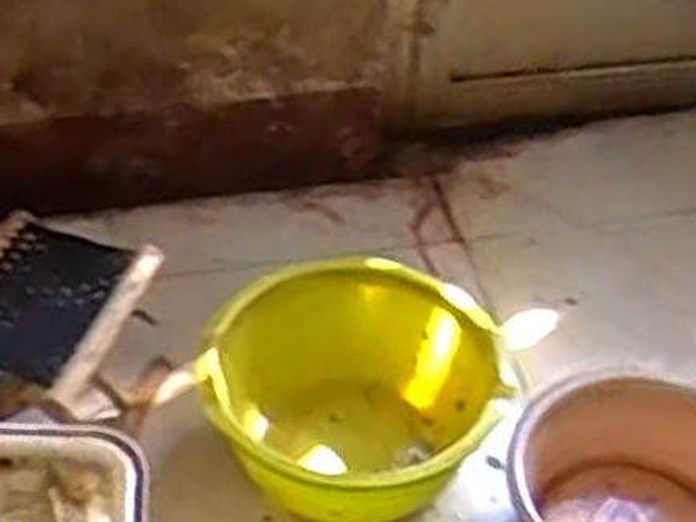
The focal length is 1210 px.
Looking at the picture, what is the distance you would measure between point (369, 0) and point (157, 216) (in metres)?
0.527

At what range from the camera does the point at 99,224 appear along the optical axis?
202.7 cm

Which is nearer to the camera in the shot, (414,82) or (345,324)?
(345,324)

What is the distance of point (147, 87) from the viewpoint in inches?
74.13

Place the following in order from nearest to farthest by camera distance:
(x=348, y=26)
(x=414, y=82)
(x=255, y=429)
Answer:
(x=255, y=429) < (x=348, y=26) < (x=414, y=82)

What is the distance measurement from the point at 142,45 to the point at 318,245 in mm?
456

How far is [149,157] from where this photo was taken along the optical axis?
6.409 ft

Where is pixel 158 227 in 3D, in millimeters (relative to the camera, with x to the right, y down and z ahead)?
(-323, -57, 2040)

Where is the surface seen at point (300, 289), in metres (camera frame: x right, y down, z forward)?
(-0.068, 0.040, 1.729)

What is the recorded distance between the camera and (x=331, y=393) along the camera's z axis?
1.778 meters

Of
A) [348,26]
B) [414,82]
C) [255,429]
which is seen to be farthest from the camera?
[414,82]

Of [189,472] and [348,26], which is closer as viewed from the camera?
[189,472]

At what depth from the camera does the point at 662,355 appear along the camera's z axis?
1871mm

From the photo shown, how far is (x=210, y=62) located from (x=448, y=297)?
53.8 cm

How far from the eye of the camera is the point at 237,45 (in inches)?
73.72

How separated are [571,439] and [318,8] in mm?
737

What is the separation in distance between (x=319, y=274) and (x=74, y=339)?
38.6cm

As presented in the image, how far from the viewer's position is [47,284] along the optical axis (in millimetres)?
1583

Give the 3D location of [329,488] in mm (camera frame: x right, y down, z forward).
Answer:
(-24, 291, 1539)

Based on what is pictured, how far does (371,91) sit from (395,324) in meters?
0.446

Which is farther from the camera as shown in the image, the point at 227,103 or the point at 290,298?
the point at 227,103

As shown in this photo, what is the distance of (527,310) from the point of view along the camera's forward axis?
197.7cm

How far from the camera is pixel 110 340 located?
4.946 ft
